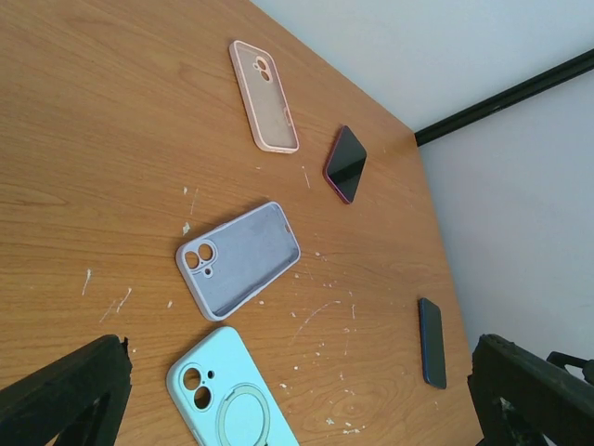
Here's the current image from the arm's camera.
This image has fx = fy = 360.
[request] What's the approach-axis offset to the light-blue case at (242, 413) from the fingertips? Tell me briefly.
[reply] 13.8 cm from the fingertips.
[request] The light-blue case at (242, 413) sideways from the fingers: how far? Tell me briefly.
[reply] Close to 4.7 cm left.
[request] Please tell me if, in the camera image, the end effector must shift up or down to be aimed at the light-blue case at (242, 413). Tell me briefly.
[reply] Shift down.
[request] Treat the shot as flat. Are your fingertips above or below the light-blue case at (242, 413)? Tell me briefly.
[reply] In the shot, the fingertips are above the light-blue case at (242, 413).
